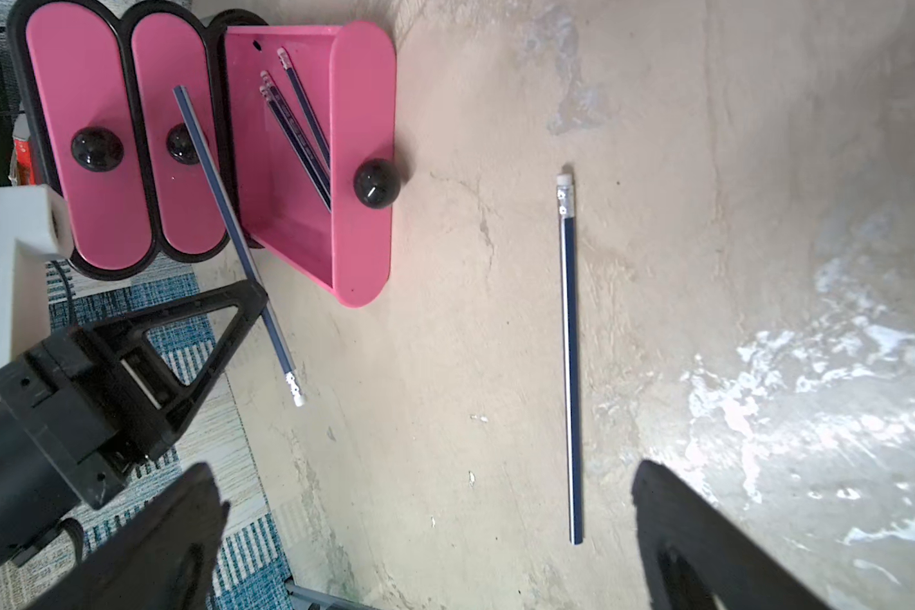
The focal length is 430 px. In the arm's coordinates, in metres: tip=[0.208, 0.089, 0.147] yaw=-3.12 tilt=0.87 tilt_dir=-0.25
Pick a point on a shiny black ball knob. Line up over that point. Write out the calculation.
Shiny black ball knob: at (96, 143)
Spot straight below the gripper: (676, 319)
Error right in the picture ~ -0.335 m
Error up in the picture ~ 0.058 m
Picture right, in the arm's axes = (cos(yaw), sin(yaw)) = (cos(-3.12), sin(-3.12)) = (-1.000, -0.022)
Picture up, in the arm's axes = (-sin(yaw), cos(yaw)) = (0.022, -1.000)
Move = error right * picture right + error up * picture up = -0.335 * (-1.000, -0.022) + 0.058 * (0.022, -1.000) = (0.336, -0.051) m
New position = tip + move = (0.208, 0.089) + (0.336, -0.051) = (0.544, 0.038) m
Distance to move = sqrt(0.336**2 + (-0.051)**2) = 0.340 m
Lined up before moving (within 0.02 m)? 0.340 >= 0.02, so no
